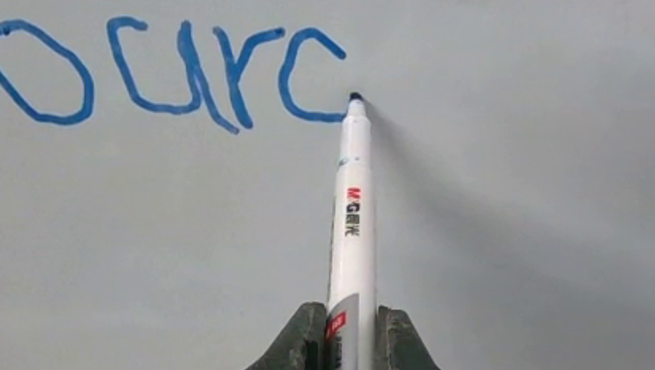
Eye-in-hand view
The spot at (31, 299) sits 24.2 cm from the camera.
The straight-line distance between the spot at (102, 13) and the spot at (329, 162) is 7.3 cm.
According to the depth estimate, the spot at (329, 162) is 20.9 cm from the camera.
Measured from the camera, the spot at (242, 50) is 19.0 cm away.
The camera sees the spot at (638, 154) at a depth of 20.5 cm.
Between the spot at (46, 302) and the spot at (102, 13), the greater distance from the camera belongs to the spot at (46, 302).
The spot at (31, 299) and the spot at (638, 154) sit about 20.6 cm from each other.
